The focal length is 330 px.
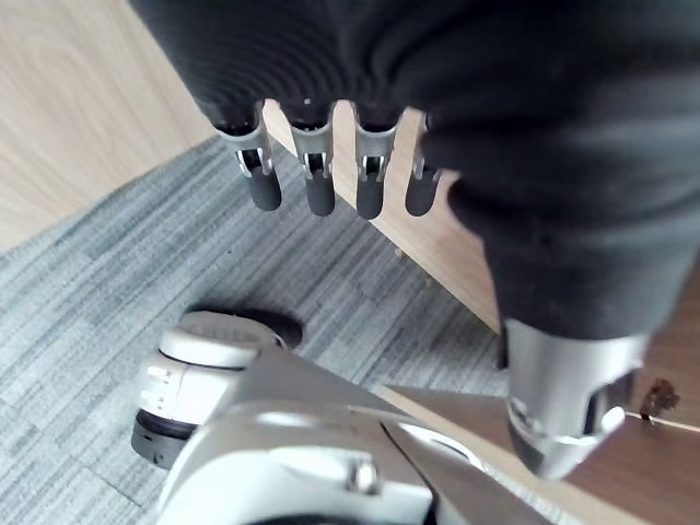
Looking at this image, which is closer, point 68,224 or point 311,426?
point 311,426

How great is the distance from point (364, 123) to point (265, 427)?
11.4cm

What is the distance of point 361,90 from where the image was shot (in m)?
0.070

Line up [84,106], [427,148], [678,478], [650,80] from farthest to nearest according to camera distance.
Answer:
[84,106], [678,478], [427,148], [650,80]

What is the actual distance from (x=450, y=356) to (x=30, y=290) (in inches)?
27.48

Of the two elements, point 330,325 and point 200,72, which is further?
point 330,325

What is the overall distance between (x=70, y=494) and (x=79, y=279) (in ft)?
1.033

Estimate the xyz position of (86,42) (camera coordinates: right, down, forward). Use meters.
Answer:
(-0.249, -0.209, 0.299)

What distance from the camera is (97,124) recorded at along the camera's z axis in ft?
1.254

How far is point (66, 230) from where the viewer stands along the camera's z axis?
0.521 meters

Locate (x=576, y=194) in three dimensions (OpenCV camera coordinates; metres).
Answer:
(0.029, -0.011, 0.045)

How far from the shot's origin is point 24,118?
1.044 feet

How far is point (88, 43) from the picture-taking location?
30.1 centimetres

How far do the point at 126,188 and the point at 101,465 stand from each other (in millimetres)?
428

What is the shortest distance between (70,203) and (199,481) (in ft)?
1.808

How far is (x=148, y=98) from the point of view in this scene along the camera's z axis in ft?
1.309

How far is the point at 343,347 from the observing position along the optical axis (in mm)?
593

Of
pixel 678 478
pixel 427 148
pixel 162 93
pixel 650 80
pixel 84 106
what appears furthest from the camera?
pixel 162 93

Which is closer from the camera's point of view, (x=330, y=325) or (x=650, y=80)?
(x=650, y=80)

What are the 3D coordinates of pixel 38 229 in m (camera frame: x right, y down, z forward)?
(-0.450, -0.060, 0.463)

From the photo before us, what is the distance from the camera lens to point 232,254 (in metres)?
0.573

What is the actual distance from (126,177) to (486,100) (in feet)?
1.923

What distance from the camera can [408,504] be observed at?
7.7 centimetres
